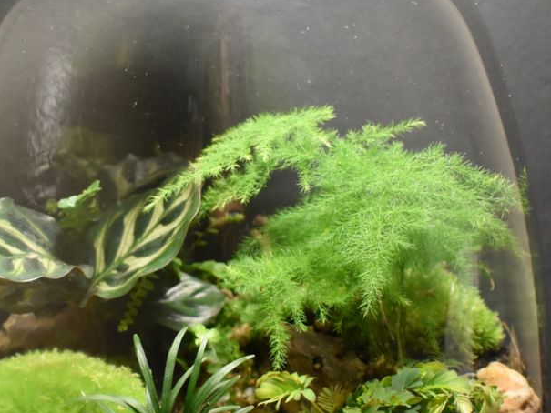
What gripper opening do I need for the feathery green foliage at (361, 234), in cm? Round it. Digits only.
12

